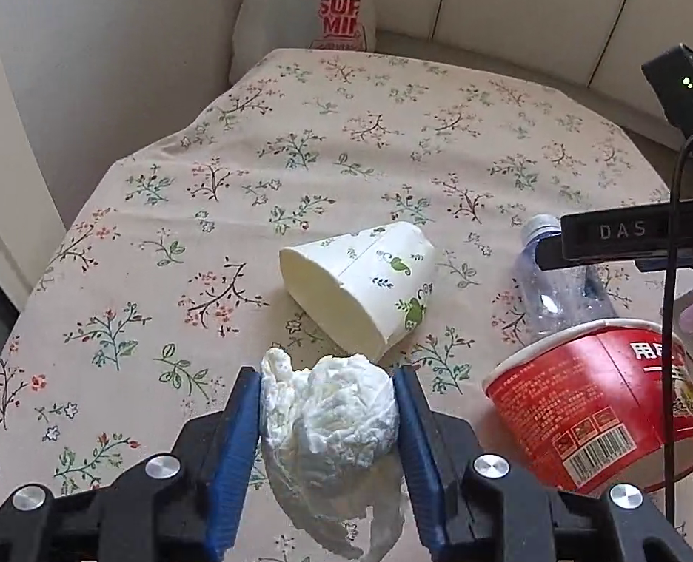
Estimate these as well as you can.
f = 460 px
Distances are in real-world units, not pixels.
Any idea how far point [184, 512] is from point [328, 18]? ~34 inches
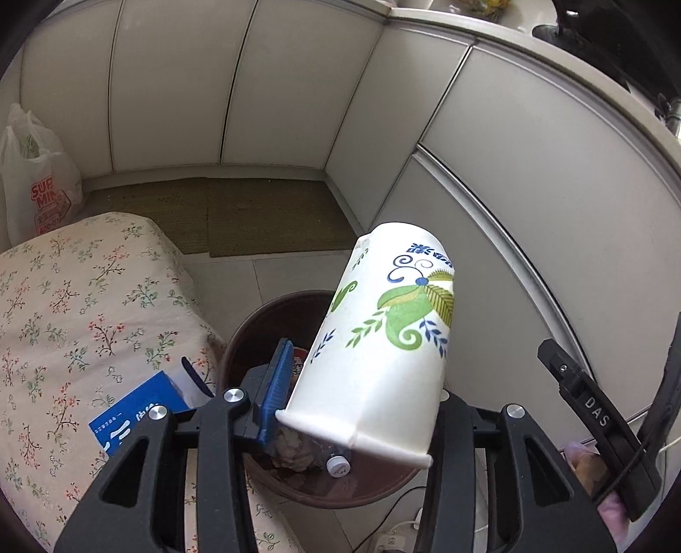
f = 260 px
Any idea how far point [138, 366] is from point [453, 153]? ~25 inches
